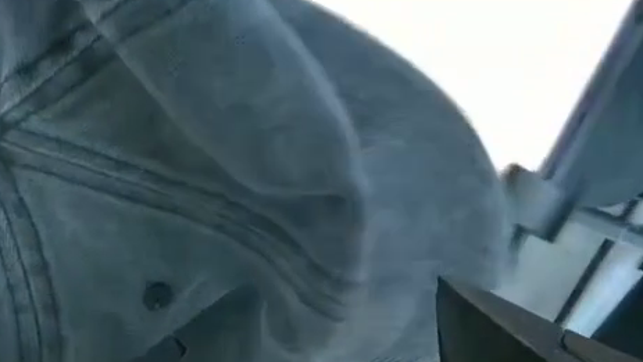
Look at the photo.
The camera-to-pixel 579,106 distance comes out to 0.253 m.
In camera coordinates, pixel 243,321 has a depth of 0.080 m.
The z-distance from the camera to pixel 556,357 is 0.065 m.
